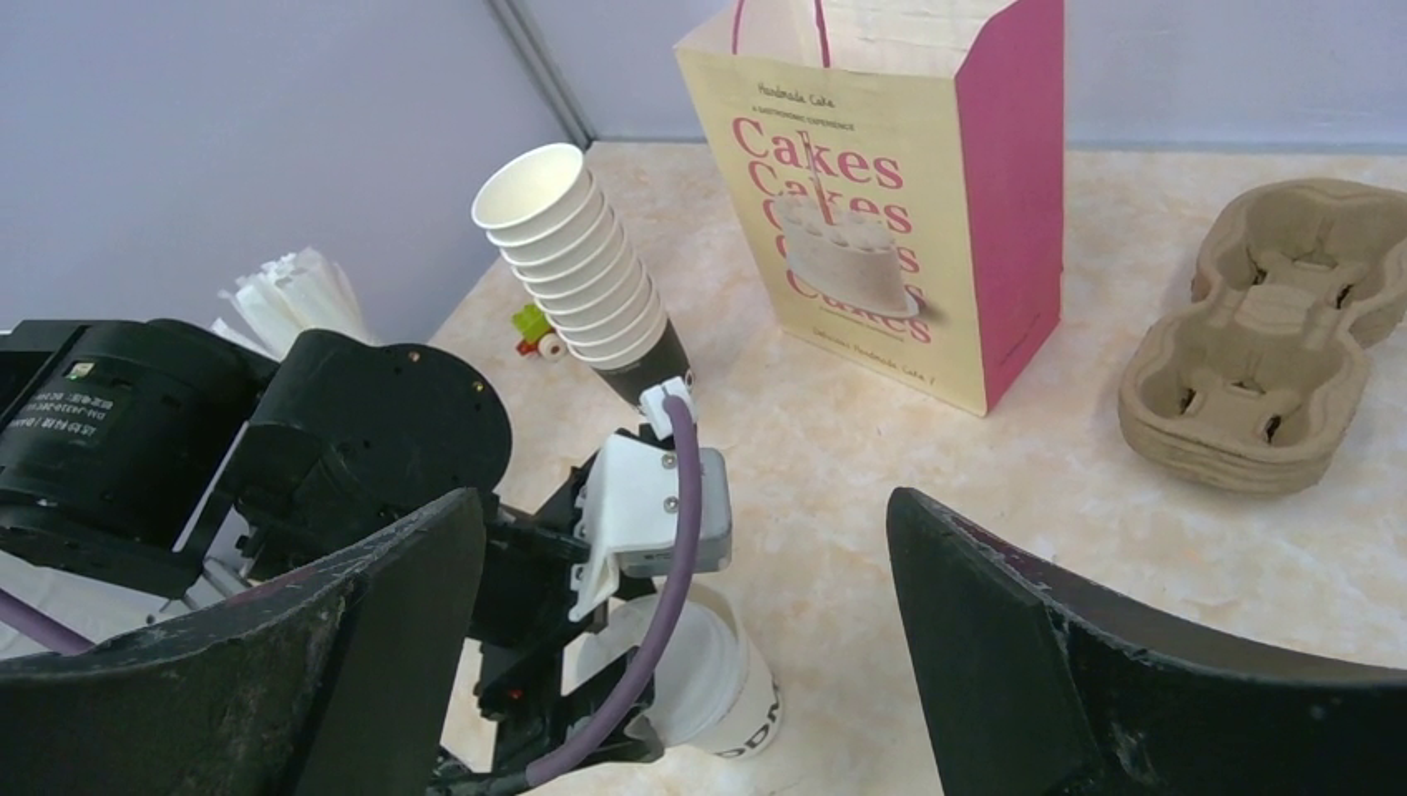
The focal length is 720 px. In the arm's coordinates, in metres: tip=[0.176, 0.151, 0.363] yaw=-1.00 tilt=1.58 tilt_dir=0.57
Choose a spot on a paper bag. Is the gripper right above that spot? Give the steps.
Paper bag: at (881, 103)
Spot straight below the gripper: below the image
Gap right in the image ≈ 0.071 m
Gap up in the image ≈ 0.284 m
Image right, in the arm's axes = (cos(yaw), sin(yaw)) = (cos(-1.00), sin(-1.00)) = (0.540, -0.841)
Image up, in the arm's axes = (-sin(yaw), cos(yaw)) = (0.841, 0.540)
Move = gap right × image right + gap up × image up = 0.071 × (0.540, -0.841) + 0.284 × (0.841, 0.540) = (0.277, 0.094) m
New position = tip + move = (0.176, 0.151) + (0.277, 0.094) = (0.453, 0.245) m
Length of the move = √(0.277² + 0.094²) = 0.293 m
Lined up (within 0.02 m)? 0.293 ≥ 0.02, so no
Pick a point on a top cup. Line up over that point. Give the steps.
Top cup: at (535, 191)
Spot straight below the gripper: below the image
Gap right in the image ≈ -0.169 m
Gap up in the image ≈ 0.370 m
Image right, in the arm's axes = (cos(yaw), sin(yaw)) = (cos(-1.00), sin(-1.00)) = (0.540, -0.841)
Image up, in the arm's axes = (-sin(yaw), cos(yaw)) = (0.841, 0.540)
Move = gap right × image right + gap up × image up = -0.169 × (0.540, -0.841) + 0.370 × (0.841, 0.540) = (0.220, 0.342) m
New position = tip + move = (0.176, 0.151) + (0.220, 0.342) = (0.396, 0.493) m
Length of the move = √(0.220² + 0.342²) = 0.407 m
Already lined up (within 0.02 m)? 0.407 ≥ 0.02, so no
